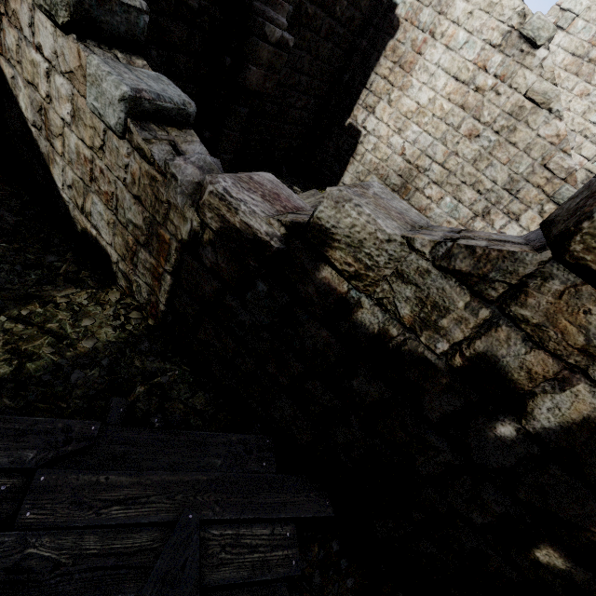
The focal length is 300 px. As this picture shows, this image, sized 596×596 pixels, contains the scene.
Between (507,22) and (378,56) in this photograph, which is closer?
(507,22)

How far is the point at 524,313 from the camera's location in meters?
1.67

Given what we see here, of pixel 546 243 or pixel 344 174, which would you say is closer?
pixel 546 243

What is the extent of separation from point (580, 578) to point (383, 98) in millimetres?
11478

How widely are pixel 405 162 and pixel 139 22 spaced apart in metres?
8.68

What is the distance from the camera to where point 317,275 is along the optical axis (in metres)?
2.31

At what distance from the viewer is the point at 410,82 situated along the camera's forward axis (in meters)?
9.23

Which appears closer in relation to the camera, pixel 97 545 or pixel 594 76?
pixel 97 545

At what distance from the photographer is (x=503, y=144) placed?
8.51 meters

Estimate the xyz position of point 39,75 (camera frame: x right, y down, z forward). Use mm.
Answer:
(-3050, -2622, 3518)

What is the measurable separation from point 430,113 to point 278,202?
9.12 meters

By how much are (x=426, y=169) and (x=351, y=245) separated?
9.38 m

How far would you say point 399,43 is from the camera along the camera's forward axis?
29.8ft

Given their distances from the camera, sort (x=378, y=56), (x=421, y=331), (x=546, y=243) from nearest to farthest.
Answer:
(x=546, y=243), (x=421, y=331), (x=378, y=56)

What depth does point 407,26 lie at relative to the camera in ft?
29.0

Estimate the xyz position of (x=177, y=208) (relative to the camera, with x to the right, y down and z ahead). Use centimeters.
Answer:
(-118, -88, 290)

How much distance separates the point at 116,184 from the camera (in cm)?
334

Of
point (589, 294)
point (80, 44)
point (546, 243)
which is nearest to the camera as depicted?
point (589, 294)

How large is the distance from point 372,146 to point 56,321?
1040 cm

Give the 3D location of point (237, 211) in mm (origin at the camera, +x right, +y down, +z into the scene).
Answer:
(-505, -712, 2465)

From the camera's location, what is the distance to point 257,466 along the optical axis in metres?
2.98

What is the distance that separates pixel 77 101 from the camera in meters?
3.26

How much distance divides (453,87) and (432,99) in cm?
58
